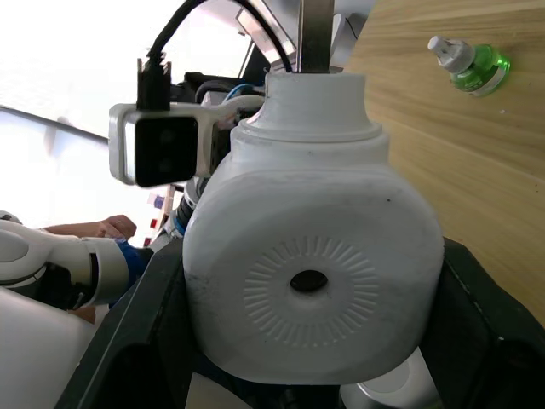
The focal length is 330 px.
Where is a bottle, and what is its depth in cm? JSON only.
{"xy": [478, 68], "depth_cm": 30.7}
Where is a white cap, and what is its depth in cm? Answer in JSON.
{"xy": [455, 53], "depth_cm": 30.2}
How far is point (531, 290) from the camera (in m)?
0.236
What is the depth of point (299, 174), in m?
0.066
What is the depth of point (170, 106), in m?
0.196
